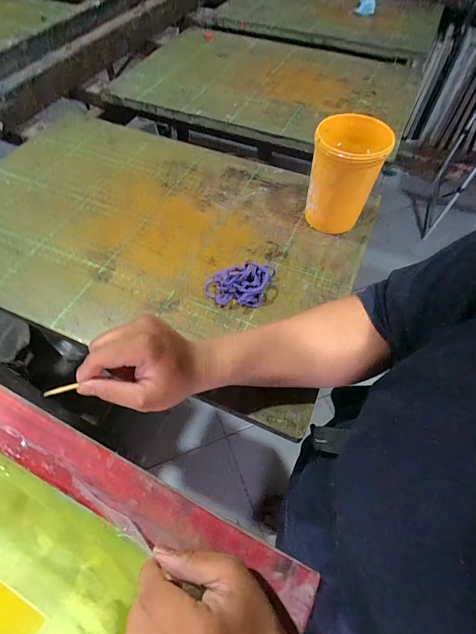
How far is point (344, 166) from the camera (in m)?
0.40
